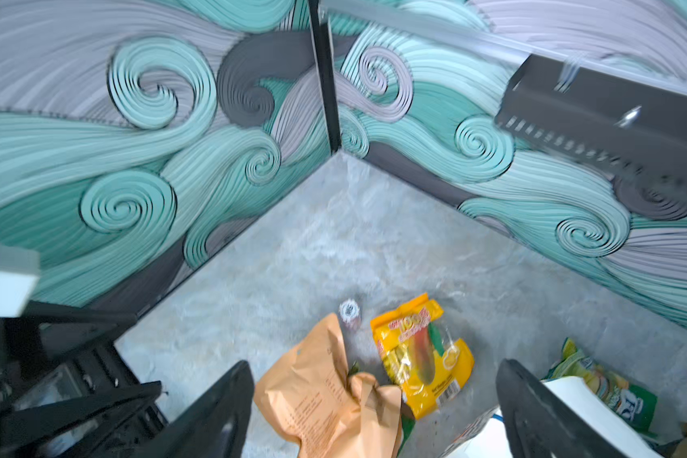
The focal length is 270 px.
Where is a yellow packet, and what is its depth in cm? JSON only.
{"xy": [429, 363], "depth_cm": 46.1}
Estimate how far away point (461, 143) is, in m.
0.659
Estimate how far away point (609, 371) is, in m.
0.490
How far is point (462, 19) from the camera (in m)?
0.492
